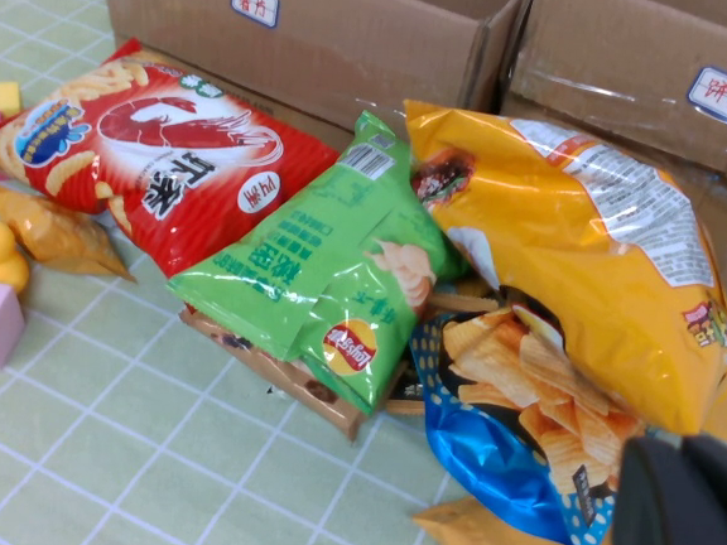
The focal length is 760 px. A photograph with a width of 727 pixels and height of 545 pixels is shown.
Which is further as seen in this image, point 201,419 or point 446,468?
point 201,419

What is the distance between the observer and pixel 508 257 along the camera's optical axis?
37.9cm

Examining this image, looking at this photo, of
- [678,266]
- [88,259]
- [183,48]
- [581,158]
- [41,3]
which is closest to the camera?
[678,266]

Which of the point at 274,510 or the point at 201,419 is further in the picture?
the point at 201,419

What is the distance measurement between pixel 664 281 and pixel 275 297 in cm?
19.6

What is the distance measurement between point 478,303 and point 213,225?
0.16 metres

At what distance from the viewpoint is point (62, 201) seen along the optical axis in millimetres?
481

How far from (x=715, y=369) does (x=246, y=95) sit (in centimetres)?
39.6

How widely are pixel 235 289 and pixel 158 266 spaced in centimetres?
5.6

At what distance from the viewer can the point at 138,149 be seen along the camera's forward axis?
0.47m

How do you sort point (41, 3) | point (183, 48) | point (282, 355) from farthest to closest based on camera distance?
point (41, 3), point (183, 48), point (282, 355)

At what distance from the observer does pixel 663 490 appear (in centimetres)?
9.6

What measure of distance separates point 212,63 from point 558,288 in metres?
0.35

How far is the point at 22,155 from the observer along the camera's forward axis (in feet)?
1.58

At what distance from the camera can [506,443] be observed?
1.171 feet

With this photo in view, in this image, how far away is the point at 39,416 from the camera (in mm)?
412

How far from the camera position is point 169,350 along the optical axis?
451mm

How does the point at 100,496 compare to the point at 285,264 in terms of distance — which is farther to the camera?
the point at 285,264

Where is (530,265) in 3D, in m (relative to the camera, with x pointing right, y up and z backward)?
(0.081, 0.003, -0.368)

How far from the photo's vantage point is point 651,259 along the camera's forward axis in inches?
13.74

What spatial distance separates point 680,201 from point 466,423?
0.499 ft

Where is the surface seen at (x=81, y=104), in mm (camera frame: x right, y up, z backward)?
(-182, 109, -501)

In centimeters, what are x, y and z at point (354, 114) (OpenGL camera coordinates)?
(-0.7, 11.3, -54.7)
